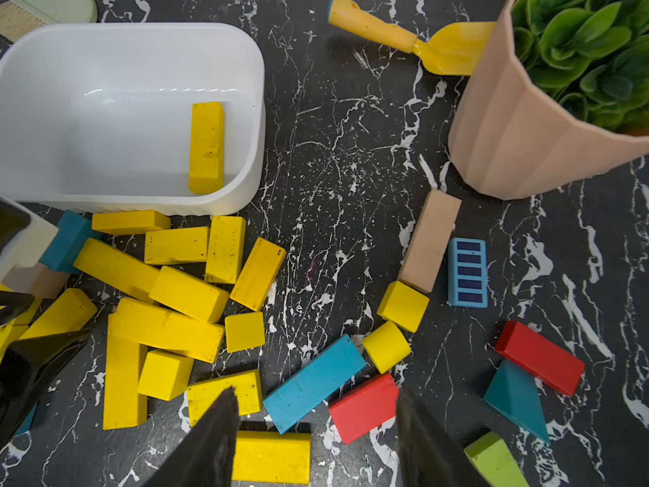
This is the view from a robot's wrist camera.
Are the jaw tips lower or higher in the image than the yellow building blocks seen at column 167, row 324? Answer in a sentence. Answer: The jaw tips are lower in the image.
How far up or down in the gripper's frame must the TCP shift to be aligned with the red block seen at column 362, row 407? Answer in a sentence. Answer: For the arm to point straight at the red block seen at column 362, row 407, its up/down shift in the gripper's own frame is 125 mm down.
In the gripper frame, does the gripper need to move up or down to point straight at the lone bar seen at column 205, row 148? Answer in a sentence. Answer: In the gripper's frame, the vertical direction toward the lone bar seen at column 205, row 148 is up.
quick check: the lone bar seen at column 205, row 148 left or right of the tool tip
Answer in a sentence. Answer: Measured against the claw, the lone bar seen at column 205, row 148 lies left.
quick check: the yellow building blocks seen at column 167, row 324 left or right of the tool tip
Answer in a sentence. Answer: Measured against the claw, the yellow building blocks seen at column 167, row 324 lies left.
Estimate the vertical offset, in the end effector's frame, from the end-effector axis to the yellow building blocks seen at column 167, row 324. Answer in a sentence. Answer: For the arm to point straight at the yellow building blocks seen at column 167, row 324, its up/down shift in gripper coordinates is 76 mm down.
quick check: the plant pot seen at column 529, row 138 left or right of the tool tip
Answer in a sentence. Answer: Measured against the claw, the plant pot seen at column 529, row 138 lies right.
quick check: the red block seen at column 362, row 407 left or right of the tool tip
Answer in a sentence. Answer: Measured against the claw, the red block seen at column 362, row 407 lies right.
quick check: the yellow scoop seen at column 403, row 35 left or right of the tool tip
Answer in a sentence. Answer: Measured against the claw, the yellow scoop seen at column 403, row 35 lies right.
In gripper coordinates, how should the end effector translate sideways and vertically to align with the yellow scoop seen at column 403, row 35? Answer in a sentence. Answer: To center the yellow scoop seen at column 403, row 35 on the tool axis, the gripper moves 90 mm right and 148 mm up.
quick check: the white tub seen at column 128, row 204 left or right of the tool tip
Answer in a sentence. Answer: Measured against the claw, the white tub seen at column 128, row 204 lies left.
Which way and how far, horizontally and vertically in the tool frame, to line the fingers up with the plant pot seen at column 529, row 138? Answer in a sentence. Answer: The sideways and vertical offset from the gripper's axis to the plant pot seen at column 529, row 138 is 140 mm right and 67 mm up.
